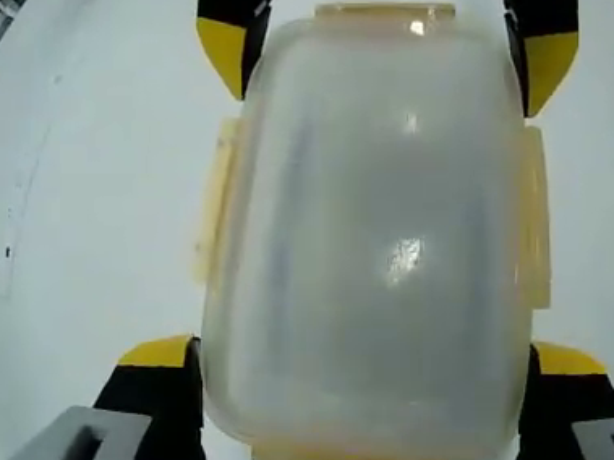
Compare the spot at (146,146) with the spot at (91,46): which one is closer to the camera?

the spot at (146,146)

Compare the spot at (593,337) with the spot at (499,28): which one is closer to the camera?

the spot at (593,337)

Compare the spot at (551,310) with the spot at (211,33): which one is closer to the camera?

the spot at (211,33)

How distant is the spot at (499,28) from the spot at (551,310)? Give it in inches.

Approximately 7.4 in.

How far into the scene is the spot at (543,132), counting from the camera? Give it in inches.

6.3 in from the camera.

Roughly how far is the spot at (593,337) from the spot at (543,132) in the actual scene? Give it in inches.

Approximately 4.9 in.

